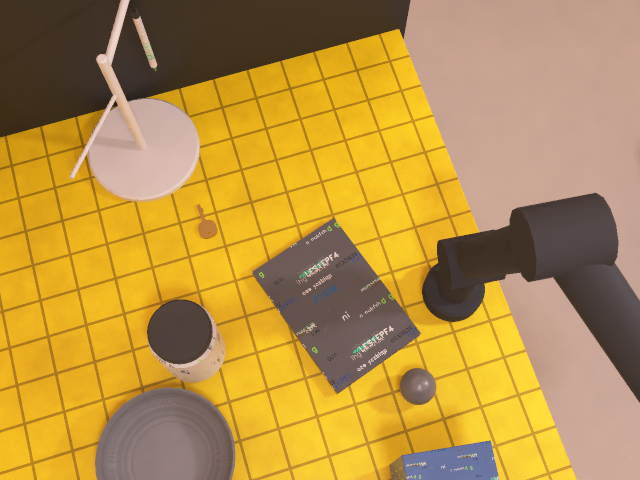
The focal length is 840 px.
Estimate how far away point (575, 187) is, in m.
2.127
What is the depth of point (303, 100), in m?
1.209
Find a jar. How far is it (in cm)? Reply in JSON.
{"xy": [186, 340], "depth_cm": 96.3}
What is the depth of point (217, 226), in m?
1.148
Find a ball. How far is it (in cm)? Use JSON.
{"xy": [417, 386], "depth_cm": 103.3}
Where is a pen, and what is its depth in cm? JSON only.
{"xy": [143, 38], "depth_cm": 105.6}
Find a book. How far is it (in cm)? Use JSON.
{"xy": [336, 305], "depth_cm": 109.9}
